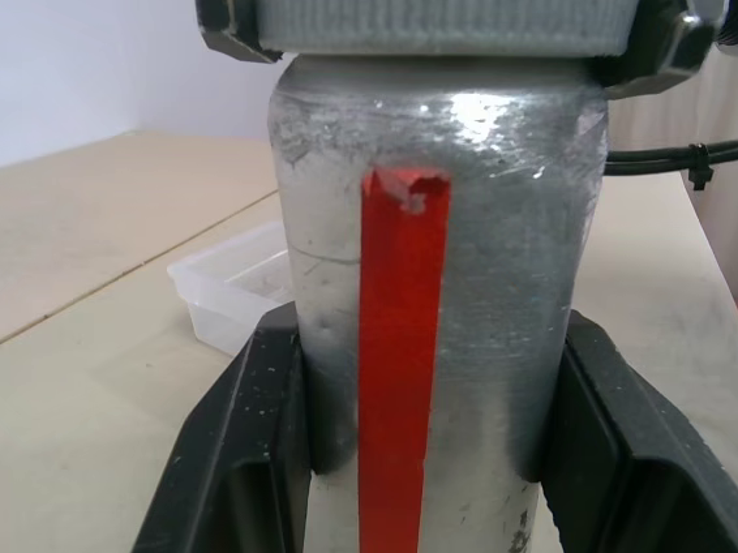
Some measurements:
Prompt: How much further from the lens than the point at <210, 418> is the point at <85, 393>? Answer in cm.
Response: about 17.6 centimetres

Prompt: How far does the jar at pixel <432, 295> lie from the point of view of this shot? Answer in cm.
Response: about 5.8 centimetres

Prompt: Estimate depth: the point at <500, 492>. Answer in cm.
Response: about 7.7 centimetres

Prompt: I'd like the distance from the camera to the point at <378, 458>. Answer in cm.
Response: about 6.7 centimetres

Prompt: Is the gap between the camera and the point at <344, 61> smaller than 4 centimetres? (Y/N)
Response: N

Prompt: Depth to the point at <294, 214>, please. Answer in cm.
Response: about 6.7 centimetres

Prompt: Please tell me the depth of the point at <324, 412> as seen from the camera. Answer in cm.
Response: about 7.6 centimetres

